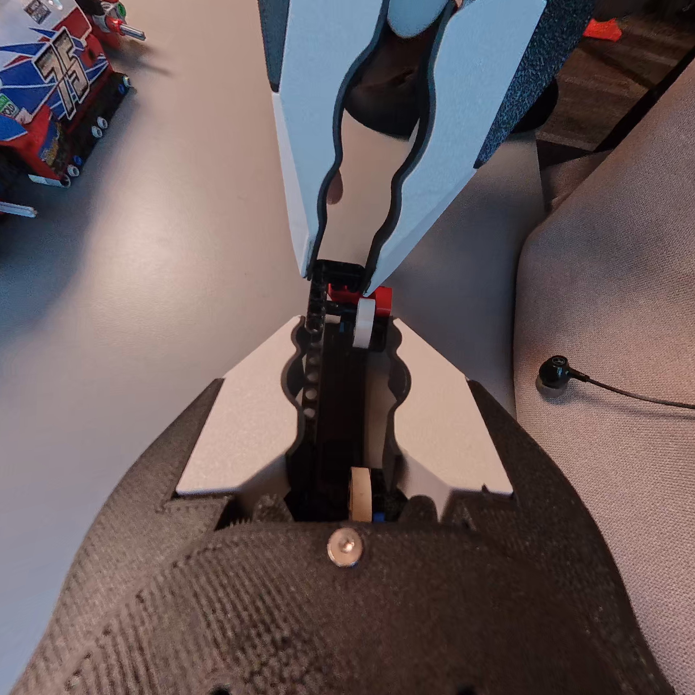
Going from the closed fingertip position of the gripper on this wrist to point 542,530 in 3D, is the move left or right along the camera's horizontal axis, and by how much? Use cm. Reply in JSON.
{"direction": "right", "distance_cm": 3.8}

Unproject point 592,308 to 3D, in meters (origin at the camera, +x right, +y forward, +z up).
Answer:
(0.120, 0.143, 0.019)

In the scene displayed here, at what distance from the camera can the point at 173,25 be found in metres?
0.221

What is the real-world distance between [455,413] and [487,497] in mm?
24

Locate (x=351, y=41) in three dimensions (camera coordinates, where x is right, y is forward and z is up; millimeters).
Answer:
(1, 84, 88)

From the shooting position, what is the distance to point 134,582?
49 millimetres

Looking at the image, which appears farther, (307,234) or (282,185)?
(282,185)

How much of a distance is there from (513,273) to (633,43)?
2804mm

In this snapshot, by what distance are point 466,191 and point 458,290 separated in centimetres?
8.3

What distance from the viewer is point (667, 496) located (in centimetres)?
10.4

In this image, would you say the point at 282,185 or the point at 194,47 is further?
the point at 194,47

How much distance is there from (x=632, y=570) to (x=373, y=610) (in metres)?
0.124

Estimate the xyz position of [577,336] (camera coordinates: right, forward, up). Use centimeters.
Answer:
(11.3, 14.4, 0.5)

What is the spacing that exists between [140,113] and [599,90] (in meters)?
2.306

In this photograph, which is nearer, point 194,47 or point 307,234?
point 307,234

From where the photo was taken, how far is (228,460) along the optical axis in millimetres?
68

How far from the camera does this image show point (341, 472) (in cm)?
13.0

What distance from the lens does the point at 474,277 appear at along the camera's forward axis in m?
0.188

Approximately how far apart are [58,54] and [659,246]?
31.5 centimetres

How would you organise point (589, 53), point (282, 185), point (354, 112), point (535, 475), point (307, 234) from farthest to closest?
point (589, 53) > point (354, 112) > point (282, 185) > point (307, 234) > point (535, 475)

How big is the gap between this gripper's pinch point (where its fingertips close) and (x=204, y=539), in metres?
0.115

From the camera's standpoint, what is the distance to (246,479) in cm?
6.4

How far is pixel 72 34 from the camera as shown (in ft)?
0.532

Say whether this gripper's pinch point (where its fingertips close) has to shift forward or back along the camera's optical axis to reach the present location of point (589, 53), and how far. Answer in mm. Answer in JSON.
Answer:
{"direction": "forward", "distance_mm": 1466}

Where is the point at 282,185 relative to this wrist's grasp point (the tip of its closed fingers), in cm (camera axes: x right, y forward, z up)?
(-4.2, 3.7, 9.1)

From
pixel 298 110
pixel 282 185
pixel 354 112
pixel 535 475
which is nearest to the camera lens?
pixel 535 475

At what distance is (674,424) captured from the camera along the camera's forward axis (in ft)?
0.355
